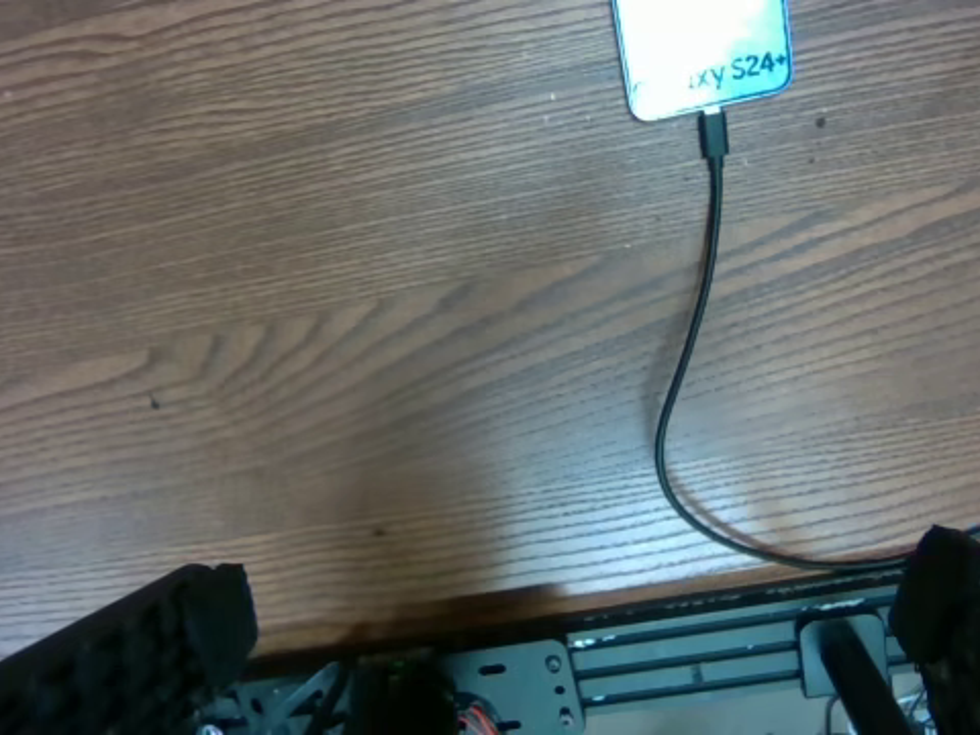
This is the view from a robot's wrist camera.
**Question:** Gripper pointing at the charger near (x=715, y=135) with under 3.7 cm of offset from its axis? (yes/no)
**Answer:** no

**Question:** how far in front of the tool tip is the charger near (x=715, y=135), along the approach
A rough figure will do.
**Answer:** It's 0.26 m.

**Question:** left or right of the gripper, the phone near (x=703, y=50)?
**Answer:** Right, that's it.

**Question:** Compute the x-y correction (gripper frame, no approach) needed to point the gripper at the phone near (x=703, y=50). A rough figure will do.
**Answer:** Move the gripper 0.07 m right and 0.07 m up.

